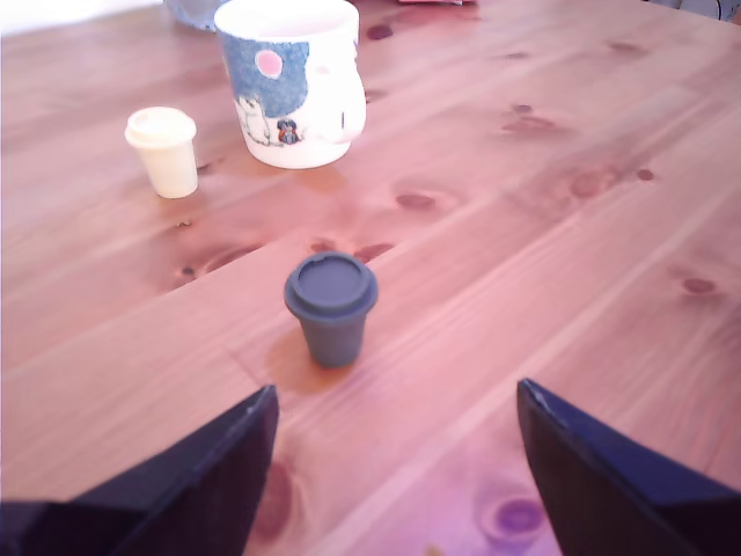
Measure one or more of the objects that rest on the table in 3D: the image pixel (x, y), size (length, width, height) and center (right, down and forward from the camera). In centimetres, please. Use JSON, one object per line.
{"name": "dark gray miniature cup", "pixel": [331, 294], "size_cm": [3.3, 3.2, 4.4], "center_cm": [-1.4, 1.7, 21.1]}

